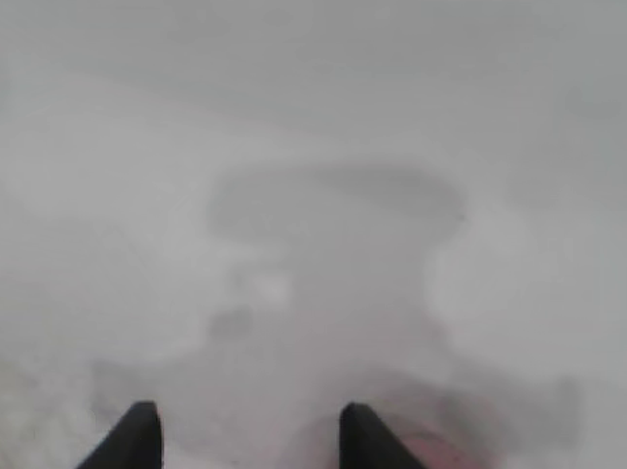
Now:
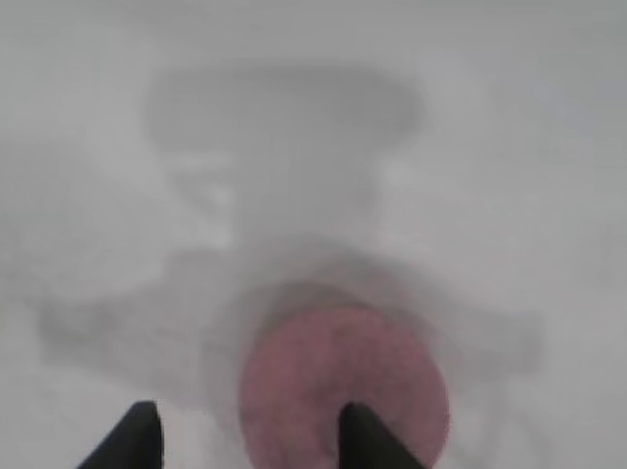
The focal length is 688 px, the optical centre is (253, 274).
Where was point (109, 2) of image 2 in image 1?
[184, 160]
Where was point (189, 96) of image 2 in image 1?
[256, 240]
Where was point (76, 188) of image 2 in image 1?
[152, 327]
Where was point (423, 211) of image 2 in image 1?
[484, 342]
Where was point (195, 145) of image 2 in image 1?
[263, 284]
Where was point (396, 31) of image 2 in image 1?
[447, 176]
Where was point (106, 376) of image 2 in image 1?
out of view
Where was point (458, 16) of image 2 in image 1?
[505, 161]
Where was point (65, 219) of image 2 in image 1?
[142, 356]
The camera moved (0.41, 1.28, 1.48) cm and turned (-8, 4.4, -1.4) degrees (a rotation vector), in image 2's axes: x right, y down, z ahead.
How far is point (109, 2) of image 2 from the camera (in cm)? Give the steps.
In image 1: (184, 160)
Lens distortion: small
With the camera's turn undone = (184, 160) rotated by (8, -4.4, 1.4) degrees = (131, 54)
Parallax in y = 54 - 2 = 52 px
Pixels from centre = 54 - 274 = -220 px
Depth = (focal length * move down - pixels from centre * move ahead) / parallax = (688 * 1.28 - (-220) * 1.48) / 52 = (880.64 - (-325.6)) / 52 = 1206.24 / 52 = 23.2 cm
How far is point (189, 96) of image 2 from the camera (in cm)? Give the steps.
In image 1: (256, 240)
Lens distortion: small
With the camera's turn undone = (256, 240) rotated by (8, -4.4, 1.4) degrees = (205, 142)
Parallax in y = 142 - 96 = 46 px
Pixels from centre = 142 - 274 = -132 px
Depth = (focal length * move down - pixels from centre * move ahead) / parallax = (688 * 1.28 - (-132) * 1.48) / 46 = (880.64 - (-195.36)) / 46 = 1076 / 46 = 23.4 cm
